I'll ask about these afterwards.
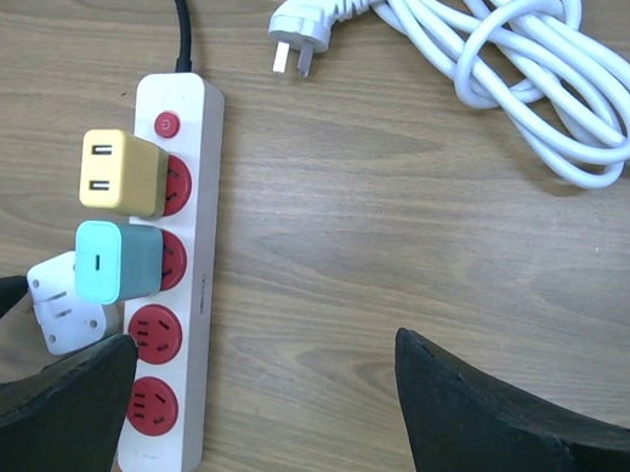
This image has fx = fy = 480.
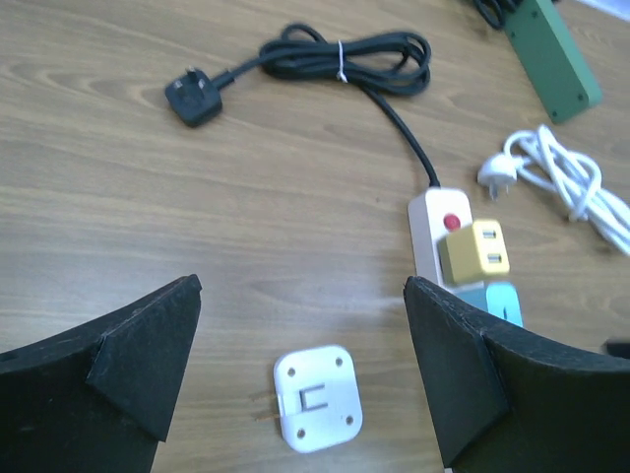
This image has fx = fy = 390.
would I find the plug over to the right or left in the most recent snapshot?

right

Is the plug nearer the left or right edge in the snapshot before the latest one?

left

